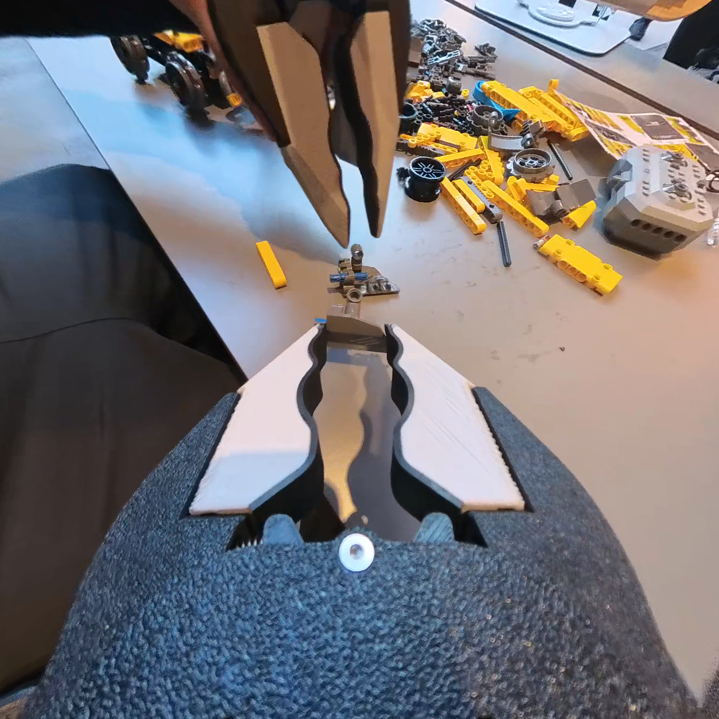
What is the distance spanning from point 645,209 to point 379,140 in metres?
0.207

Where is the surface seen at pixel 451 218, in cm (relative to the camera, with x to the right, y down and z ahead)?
(7.5, -11.5, 24.7)

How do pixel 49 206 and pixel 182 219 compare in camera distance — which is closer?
pixel 182 219

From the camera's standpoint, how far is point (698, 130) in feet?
1.198

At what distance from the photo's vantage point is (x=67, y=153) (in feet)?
4.205

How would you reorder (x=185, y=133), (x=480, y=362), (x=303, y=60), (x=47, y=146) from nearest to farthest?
(x=303, y=60), (x=480, y=362), (x=185, y=133), (x=47, y=146)

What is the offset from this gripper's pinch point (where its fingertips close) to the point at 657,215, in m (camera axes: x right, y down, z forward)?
(0.219, -0.092, 0.069)

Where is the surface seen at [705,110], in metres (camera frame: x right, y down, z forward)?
(0.448, -0.323, 0.391)

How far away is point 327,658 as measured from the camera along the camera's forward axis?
41 mm

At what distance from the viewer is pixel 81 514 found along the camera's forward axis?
0.197 meters

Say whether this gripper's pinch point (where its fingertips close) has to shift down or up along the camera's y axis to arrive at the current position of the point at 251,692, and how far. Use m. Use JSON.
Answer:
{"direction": "down", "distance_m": 0.056}

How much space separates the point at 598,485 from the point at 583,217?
0.217 metres

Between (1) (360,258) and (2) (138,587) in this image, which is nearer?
(2) (138,587)

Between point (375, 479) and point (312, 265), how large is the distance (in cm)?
14.5

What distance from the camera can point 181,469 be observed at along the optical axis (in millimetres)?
70

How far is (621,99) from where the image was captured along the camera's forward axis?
0.383 m

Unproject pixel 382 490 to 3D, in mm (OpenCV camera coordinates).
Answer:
(11, 64, 148)

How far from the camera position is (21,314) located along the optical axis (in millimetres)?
252

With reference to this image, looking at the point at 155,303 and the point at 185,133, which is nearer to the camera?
the point at 185,133

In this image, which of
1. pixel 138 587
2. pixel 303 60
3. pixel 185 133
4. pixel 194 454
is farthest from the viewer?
pixel 185 133

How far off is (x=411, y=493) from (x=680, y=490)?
0.184 metres

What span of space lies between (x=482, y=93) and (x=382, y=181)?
0.919ft

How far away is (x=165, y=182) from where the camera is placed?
23.7 cm

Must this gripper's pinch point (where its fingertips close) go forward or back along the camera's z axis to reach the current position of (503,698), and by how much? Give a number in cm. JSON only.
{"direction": "back", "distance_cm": 11.5}

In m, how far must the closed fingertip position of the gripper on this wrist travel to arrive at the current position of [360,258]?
0.066

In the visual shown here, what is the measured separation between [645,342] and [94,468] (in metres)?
0.388

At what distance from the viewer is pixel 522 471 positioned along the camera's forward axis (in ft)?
0.231
